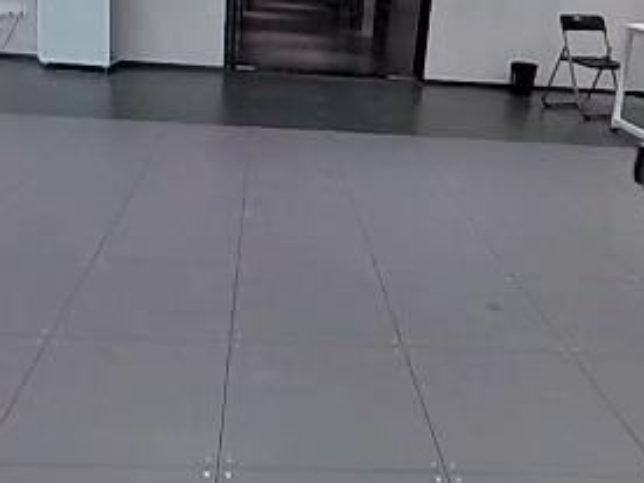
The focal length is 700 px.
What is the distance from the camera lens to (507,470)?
1466 mm

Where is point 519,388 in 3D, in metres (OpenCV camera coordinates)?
(0.470, 0.344, 1.727)

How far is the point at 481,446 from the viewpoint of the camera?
60.29 inches

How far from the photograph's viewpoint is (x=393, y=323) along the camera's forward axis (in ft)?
6.481

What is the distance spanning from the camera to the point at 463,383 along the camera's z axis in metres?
1.740

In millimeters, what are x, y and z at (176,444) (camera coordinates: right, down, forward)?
(-288, 396, 1480)

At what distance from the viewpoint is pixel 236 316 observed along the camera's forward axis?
6.372 feet

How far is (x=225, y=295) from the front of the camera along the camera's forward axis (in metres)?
2.051

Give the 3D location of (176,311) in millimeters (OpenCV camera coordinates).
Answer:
(-392, 182, 1952)

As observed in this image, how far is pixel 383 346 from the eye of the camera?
1.856m

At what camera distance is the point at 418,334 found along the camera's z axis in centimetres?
191.7

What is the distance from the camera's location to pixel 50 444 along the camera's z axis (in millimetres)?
1454
